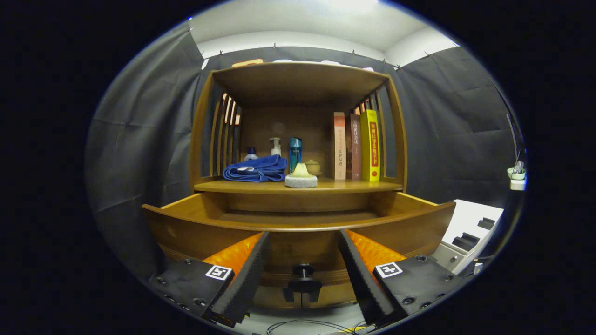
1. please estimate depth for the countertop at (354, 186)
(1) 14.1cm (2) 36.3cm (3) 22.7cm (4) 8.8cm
2
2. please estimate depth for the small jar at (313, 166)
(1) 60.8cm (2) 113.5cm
1
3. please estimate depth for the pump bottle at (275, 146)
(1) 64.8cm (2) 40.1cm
1
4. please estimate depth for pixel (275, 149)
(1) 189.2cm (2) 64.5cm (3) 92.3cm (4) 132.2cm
2
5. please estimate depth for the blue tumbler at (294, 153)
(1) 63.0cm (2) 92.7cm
1
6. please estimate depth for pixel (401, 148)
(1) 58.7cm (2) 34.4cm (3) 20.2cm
2
